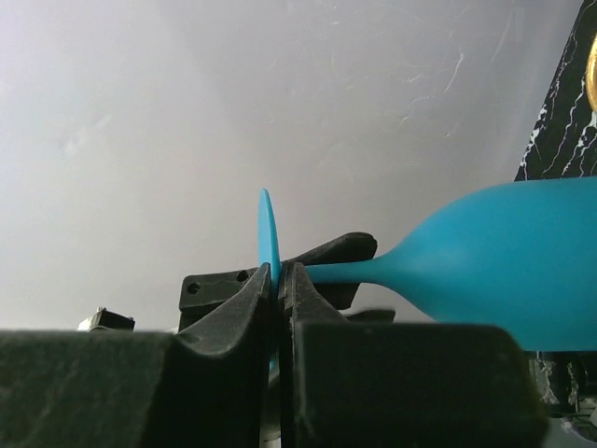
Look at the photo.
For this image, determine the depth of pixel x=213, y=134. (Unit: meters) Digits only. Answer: 0.565
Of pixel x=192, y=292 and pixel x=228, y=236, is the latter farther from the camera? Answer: yes
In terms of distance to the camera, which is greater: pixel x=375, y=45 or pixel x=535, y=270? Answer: pixel x=375, y=45
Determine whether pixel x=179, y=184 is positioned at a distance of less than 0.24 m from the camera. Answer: no
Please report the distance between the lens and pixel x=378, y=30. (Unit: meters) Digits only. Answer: 0.527
